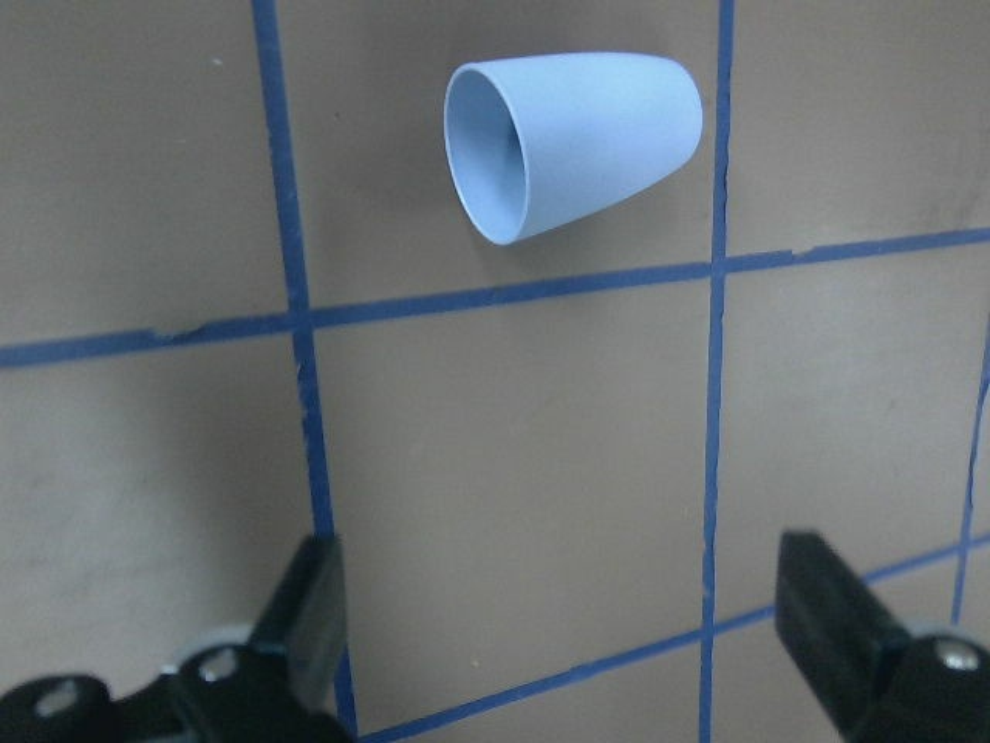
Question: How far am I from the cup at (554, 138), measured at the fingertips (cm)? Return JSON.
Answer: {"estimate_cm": 19.1}

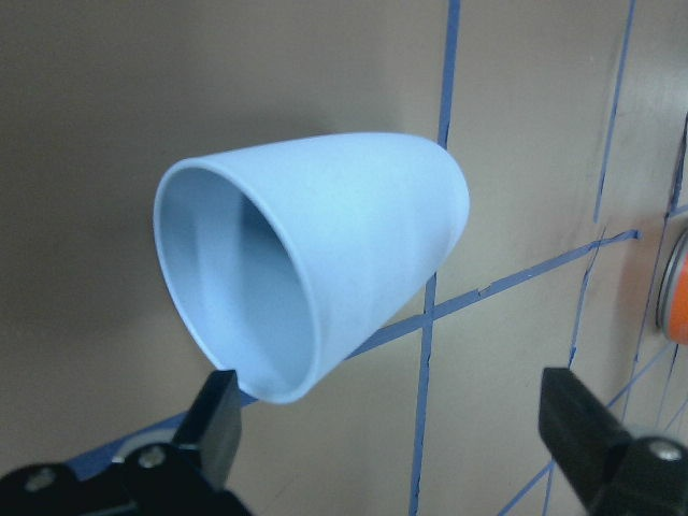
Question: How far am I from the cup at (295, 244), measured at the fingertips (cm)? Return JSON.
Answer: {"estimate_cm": 5.7}

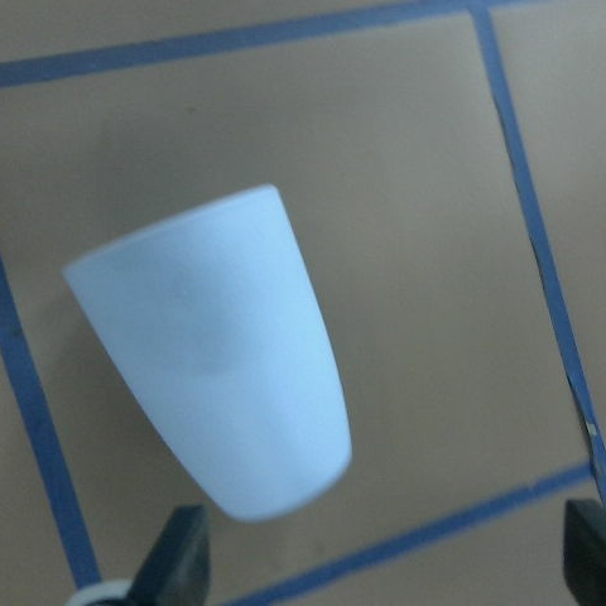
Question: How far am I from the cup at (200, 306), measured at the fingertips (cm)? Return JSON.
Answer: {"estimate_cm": 8.7}

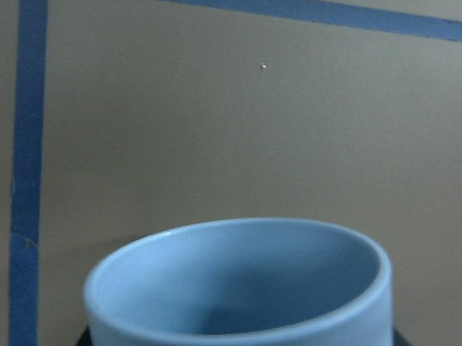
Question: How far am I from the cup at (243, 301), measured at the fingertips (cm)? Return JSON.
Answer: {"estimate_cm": 2.2}

